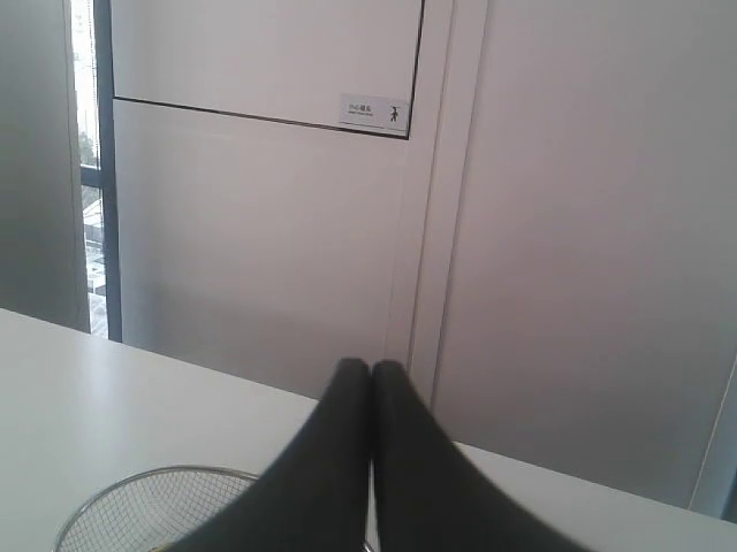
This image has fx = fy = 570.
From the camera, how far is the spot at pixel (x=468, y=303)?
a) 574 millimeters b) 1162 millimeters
b) 1162 millimeters
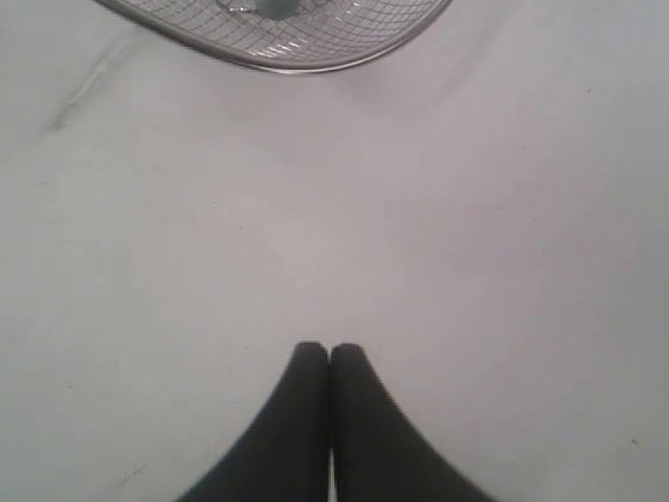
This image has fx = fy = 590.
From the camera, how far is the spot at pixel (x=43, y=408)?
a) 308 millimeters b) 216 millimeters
a) 308 millimeters
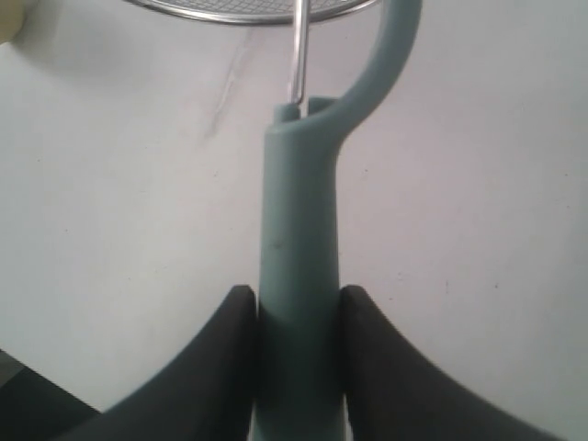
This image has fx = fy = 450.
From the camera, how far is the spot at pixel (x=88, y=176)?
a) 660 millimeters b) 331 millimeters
b) 331 millimeters
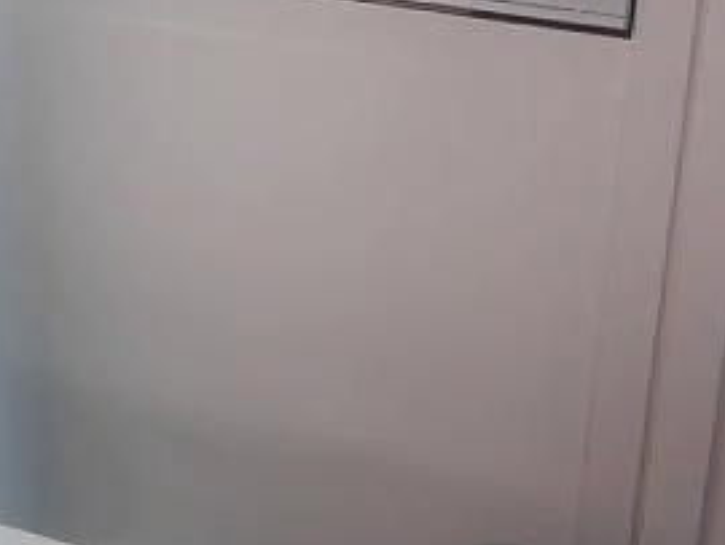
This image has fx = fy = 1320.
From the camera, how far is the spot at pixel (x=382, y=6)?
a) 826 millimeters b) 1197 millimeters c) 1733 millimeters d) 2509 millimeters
b) 1197 millimeters
